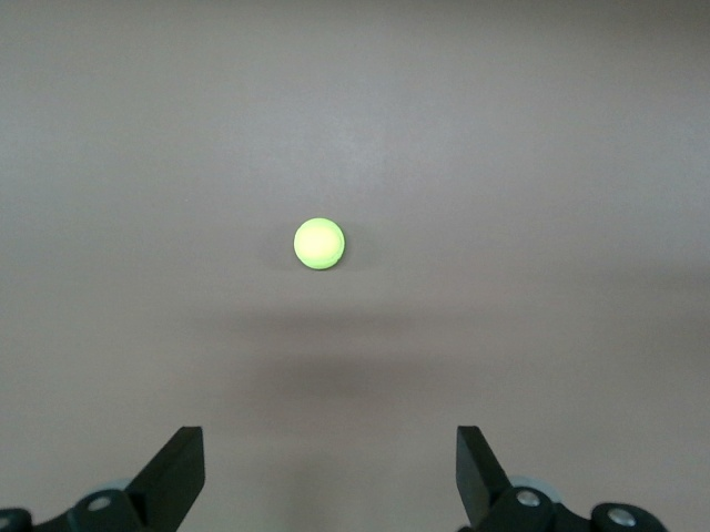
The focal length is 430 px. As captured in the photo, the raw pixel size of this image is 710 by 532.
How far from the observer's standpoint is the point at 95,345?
1.986 feet

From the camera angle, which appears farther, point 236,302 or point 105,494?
point 236,302

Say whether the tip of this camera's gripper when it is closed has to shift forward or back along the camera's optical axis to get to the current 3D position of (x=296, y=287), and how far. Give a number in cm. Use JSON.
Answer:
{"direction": "forward", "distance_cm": 43.3}

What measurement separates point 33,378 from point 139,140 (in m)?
0.375

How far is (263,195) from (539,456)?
0.555 metres

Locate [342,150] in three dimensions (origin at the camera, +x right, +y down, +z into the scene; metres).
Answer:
(-0.022, -0.160, 0.570)

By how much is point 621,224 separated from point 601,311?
0.126 metres

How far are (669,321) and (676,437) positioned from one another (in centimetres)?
18.1

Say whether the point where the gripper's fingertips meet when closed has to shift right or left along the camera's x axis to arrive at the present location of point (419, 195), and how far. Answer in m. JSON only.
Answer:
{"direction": "right", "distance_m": 0.093}

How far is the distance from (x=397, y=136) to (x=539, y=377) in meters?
0.398

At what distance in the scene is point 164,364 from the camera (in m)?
0.611

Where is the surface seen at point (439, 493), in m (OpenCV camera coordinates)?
(0.124, 0.339, 0.649)

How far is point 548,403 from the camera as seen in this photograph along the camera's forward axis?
2.061 feet

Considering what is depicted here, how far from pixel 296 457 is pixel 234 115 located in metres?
0.491

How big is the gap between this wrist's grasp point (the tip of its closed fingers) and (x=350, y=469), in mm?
531

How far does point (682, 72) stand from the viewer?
1.839 ft

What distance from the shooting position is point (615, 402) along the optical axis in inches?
24.79

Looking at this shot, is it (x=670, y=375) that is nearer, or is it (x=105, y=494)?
(x=105, y=494)

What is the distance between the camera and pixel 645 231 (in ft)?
1.942

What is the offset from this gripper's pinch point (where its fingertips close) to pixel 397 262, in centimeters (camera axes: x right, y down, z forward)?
(6.4, -7.4, 43.0)

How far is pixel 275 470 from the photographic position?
0.639 meters

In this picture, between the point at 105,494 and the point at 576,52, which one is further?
the point at 576,52

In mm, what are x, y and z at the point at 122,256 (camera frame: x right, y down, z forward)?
(-324, -20, 586)

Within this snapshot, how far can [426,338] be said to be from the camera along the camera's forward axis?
61.1 centimetres

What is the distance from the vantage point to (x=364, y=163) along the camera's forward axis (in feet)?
1.881
